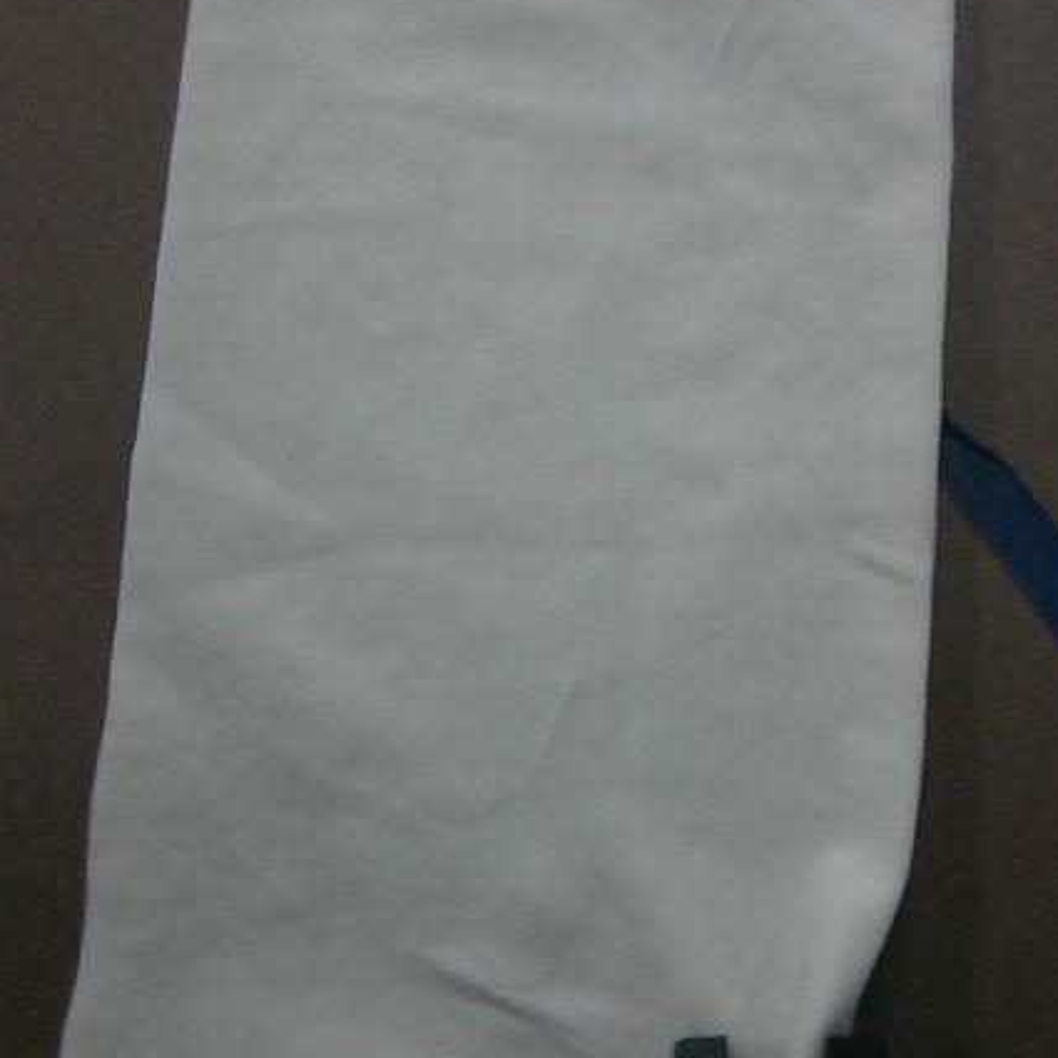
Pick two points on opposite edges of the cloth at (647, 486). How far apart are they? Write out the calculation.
Physical size ≈ 12.6 cm
Edges: (136, 463), (931, 500)
Size in pixels = √((931 − 136)² + (500 − 463)²) = 796 px
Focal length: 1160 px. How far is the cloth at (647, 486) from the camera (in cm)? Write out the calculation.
Distance = focal length × physical size / size in pixels = 1160 × 12.6 / 796 = 18.4 cm
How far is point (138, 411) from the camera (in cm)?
19.0
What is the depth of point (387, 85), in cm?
19.6
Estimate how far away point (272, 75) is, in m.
0.199
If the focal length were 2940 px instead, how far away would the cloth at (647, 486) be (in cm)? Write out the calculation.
Distance = focal length × physical size / size in pixels = 2940 × 12.6 / 796 = 46.5 cm
